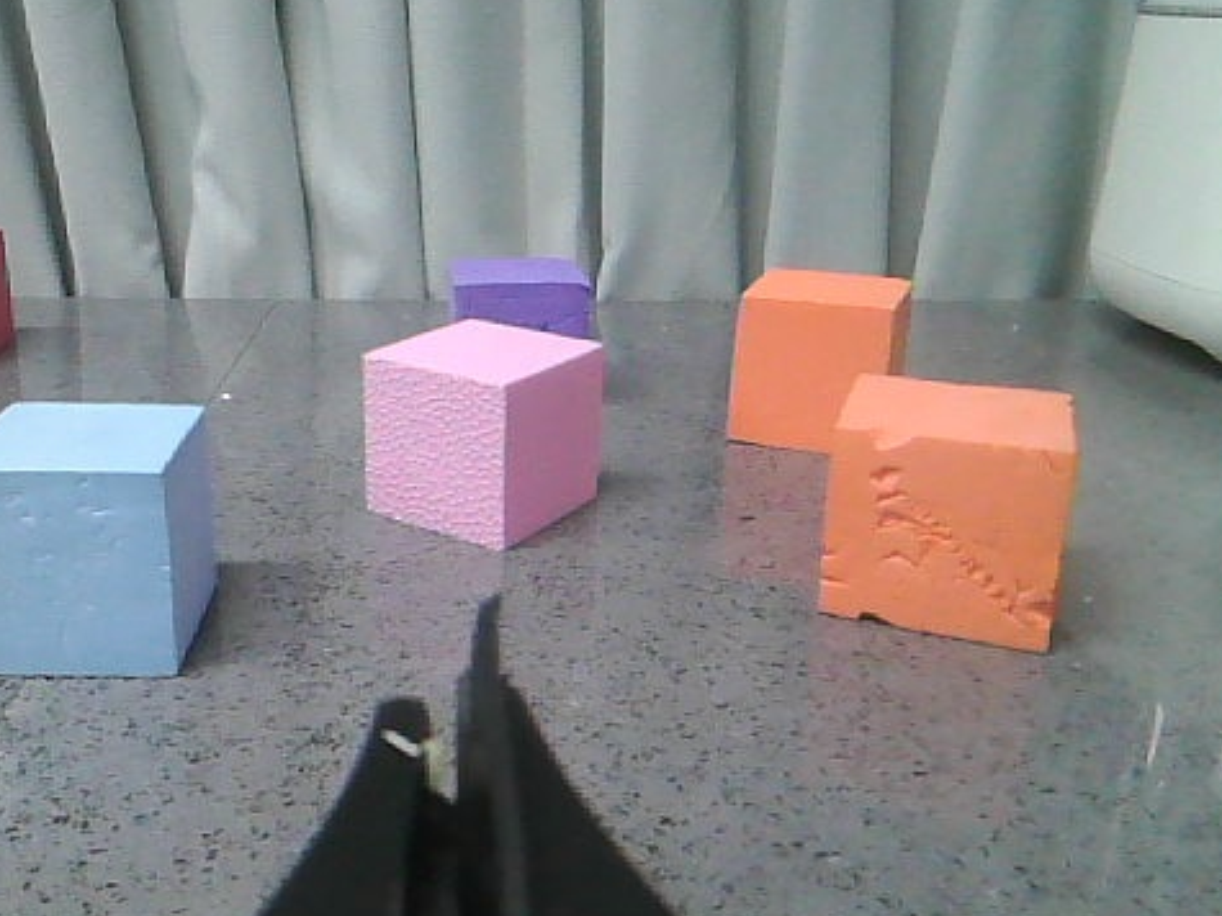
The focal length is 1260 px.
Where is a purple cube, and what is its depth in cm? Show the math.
Position in the image: (544, 294)
Endpoints: (451, 298), (590, 298)
Span in pixels = 590 - 451 = 139 px
Physical span ≈ 6.0 cm
Depth = focal length · physical span / span in pixels = 1260 · 6.0 / 139 = 54.4 cm
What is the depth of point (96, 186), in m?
0.751
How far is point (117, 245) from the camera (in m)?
0.765
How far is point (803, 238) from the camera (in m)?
0.742
